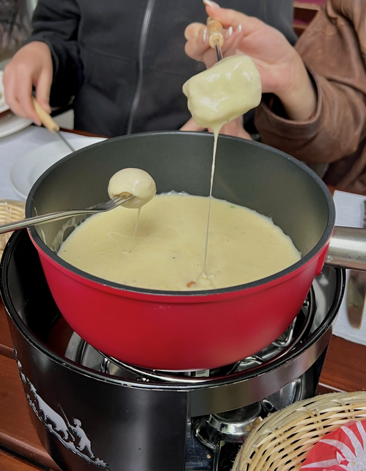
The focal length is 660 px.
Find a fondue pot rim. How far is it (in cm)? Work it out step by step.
Pixel: (183, 293)
Opposite edges: (30, 230), (332, 225)
Apparent span = sqrt((332 - 30)**2 + (230 - 225)**2) = 302 px
Real span ~ 22.0 cm
Depth = focal length * real span / apparent span = 660 * 22.0 / 302 = 48.1 cm
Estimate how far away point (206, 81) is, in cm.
55.8
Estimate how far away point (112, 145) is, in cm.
63.4
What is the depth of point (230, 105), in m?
0.562
